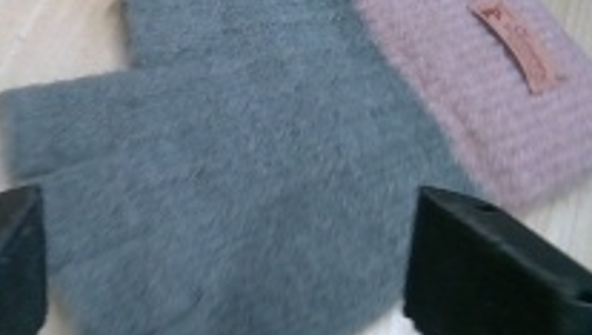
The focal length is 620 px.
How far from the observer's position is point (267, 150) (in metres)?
0.149

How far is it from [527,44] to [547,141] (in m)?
0.028

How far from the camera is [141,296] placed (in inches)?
5.03

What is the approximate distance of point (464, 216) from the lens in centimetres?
9.3

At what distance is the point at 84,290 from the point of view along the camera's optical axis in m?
0.126

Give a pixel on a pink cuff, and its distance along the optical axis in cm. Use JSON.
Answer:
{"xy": [493, 81], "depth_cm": 17.3}

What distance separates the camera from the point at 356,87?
16.5 centimetres

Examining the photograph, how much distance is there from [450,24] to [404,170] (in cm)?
4.8

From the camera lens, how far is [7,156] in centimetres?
14.2

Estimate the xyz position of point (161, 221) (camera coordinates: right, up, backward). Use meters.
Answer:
(-0.030, -0.012, -0.136)

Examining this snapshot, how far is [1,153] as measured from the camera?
142 mm

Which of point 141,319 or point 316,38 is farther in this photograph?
point 316,38

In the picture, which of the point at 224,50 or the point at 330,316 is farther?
the point at 224,50

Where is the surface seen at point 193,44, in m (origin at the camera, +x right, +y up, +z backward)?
(-0.027, 0.033, -0.164)

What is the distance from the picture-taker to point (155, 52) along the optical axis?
0.526 ft

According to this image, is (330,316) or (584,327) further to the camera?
(330,316)

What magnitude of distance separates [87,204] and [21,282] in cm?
5.7
